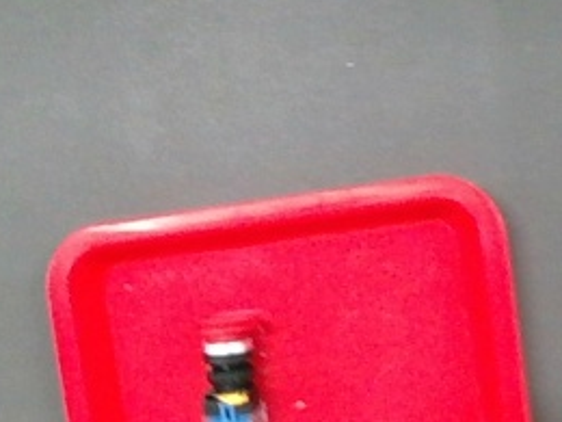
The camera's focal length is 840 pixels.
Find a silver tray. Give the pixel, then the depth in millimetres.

The camera can't see the silver tray from here.

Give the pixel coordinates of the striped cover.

I can't find the striped cover in this picture.

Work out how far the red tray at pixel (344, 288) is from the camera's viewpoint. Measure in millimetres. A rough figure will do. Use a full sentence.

In camera coordinates, the red tray at pixel (344, 288) has a depth of 494 millimetres.

